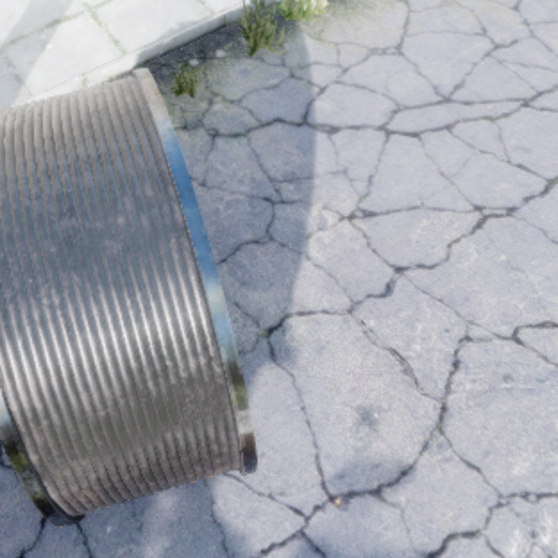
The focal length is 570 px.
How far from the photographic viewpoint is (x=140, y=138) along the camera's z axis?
2127 millimetres

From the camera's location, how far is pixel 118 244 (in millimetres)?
1982

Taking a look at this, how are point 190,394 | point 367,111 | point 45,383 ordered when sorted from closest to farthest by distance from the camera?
point 45,383 → point 190,394 → point 367,111

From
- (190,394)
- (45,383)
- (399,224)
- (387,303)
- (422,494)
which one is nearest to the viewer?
(45,383)

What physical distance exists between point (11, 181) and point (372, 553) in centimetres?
281

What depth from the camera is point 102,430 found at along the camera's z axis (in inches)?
82.6

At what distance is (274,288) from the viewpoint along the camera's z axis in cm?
417

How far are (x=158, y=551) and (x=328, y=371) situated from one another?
1.50 metres

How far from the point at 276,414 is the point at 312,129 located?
2375mm

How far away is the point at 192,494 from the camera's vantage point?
353 cm

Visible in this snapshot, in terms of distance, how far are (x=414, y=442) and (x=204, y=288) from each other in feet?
7.37

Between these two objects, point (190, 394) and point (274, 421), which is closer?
point (190, 394)

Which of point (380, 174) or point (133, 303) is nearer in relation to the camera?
point (133, 303)

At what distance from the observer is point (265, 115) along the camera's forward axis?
490 centimetres

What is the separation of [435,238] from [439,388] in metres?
1.12

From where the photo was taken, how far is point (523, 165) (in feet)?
15.8

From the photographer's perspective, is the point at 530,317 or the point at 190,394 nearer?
the point at 190,394

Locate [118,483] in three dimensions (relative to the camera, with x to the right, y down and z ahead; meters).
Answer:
(-0.65, 0.81, 2.31)

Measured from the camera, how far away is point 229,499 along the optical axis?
11.6 feet

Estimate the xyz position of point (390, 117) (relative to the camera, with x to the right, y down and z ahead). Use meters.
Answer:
(0.90, -1.38, 4.97)

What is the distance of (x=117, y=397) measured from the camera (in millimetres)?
2058

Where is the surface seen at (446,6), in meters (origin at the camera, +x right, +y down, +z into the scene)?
(1.55, -2.62, 5.64)

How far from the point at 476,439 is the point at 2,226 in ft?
10.1
